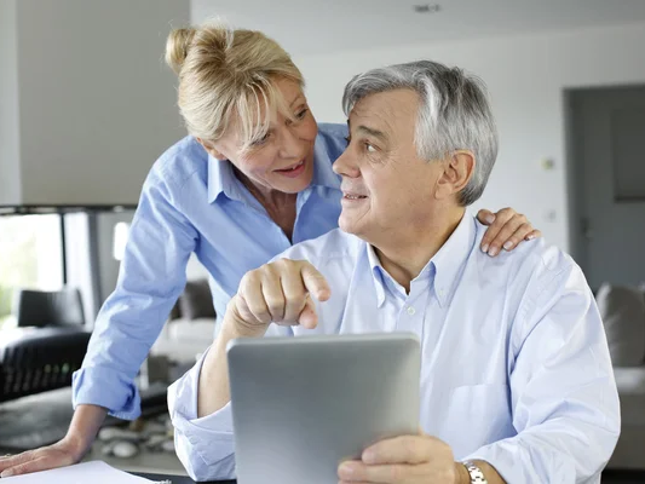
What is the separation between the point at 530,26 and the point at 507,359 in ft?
23.5

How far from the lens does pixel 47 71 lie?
3178 mm

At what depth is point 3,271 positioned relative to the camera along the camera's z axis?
10.4ft

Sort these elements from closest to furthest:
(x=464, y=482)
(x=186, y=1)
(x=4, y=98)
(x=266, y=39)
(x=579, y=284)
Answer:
(x=464, y=482) → (x=579, y=284) → (x=266, y=39) → (x=4, y=98) → (x=186, y=1)

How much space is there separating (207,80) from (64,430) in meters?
2.07

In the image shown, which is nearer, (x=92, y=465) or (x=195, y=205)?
(x=92, y=465)

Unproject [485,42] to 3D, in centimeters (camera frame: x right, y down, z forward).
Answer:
(154, -188, 870)

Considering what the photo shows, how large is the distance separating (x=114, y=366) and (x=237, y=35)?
72 centimetres

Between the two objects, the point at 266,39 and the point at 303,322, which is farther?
the point at 266,39

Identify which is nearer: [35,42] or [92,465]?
[92,465]

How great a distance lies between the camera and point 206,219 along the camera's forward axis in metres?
2.06

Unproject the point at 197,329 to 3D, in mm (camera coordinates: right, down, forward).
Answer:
(-1020, 718, 7588)

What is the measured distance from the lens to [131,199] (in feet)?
11.9

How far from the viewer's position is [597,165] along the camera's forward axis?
9222 millimetres

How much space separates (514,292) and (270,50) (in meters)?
0.67

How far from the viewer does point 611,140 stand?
9188 millimetres

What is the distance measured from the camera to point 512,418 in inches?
61.4

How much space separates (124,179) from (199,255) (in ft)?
4.87

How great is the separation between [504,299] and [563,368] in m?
0.20

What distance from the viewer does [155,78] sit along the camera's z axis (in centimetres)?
366

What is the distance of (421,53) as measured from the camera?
29.4ft

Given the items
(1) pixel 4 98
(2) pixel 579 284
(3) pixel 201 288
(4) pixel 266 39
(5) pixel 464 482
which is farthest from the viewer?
(3) pixel 201 288

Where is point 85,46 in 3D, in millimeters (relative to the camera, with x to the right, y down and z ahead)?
(-846, -697, 3313)
